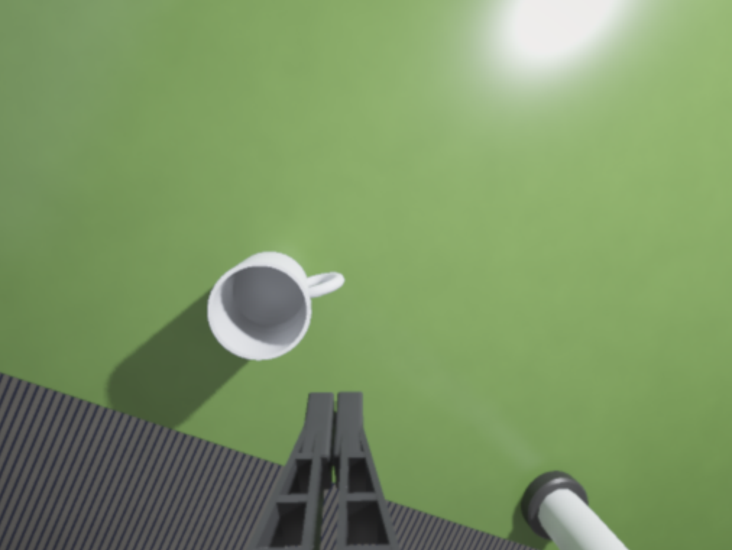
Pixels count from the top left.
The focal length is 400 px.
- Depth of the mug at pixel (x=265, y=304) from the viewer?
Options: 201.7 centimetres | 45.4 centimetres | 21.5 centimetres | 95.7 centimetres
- 45.4 centimetres
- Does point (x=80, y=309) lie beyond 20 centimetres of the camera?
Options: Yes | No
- Yes
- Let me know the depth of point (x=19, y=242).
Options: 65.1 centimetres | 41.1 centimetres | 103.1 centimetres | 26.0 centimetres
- 41.1 centimetres
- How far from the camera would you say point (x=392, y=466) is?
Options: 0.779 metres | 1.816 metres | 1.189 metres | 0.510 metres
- 0.510 metres
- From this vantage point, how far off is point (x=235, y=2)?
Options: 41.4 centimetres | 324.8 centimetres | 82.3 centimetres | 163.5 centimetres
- 41.4 centimetres
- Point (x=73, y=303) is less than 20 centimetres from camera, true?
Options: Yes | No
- No
